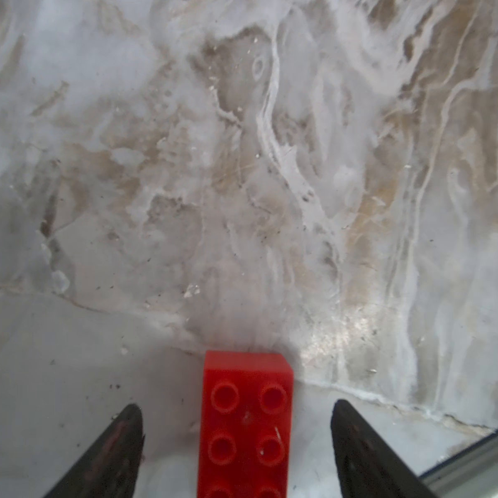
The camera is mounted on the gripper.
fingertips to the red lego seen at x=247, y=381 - 0.5in
